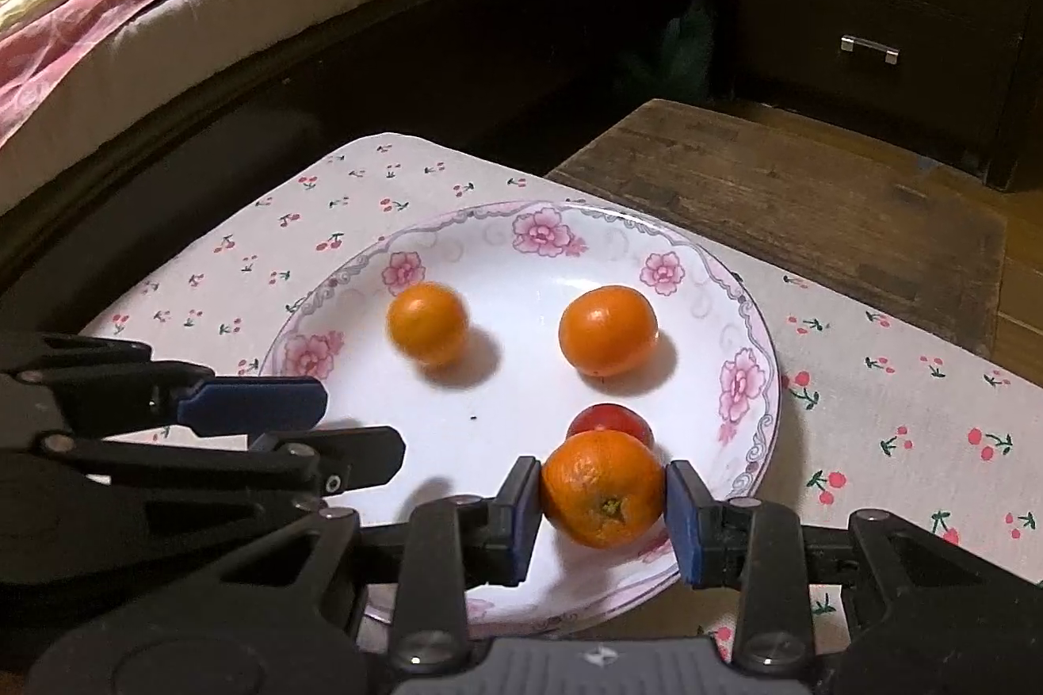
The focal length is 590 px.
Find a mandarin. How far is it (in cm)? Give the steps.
Location: (603, 487)
Edge pixels: (603, 429), (603, 549)
Apparent size = 549 - 429 = 120 px
Physical size: about 2.9 cm
Depth = focal length * physical size / apparent size = 590 * 2.9 / 120 = 14.3 cm
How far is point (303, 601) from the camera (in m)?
0.06
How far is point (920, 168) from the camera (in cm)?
81.2
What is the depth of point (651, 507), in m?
0.14
